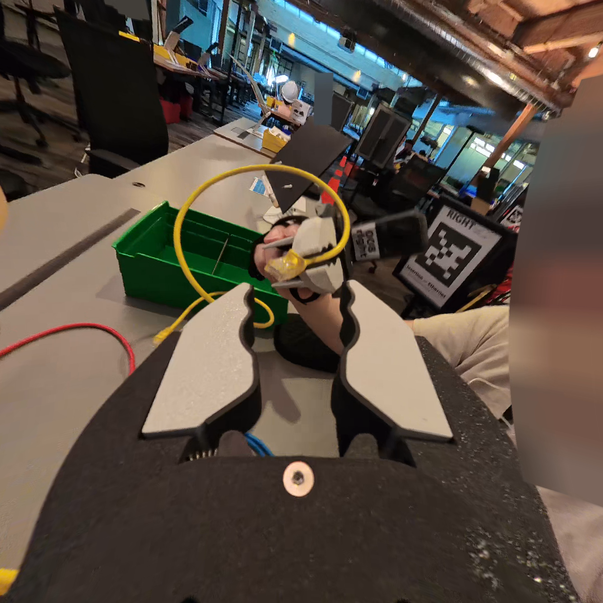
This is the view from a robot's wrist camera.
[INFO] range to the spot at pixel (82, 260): 46.3 cm
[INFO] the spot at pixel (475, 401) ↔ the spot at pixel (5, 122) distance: 353.3 cm
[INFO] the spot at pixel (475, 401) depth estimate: 6.9 cm
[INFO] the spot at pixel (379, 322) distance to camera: 9.8 cm
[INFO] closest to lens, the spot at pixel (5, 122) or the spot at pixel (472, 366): the spot at pixel (472, 366)
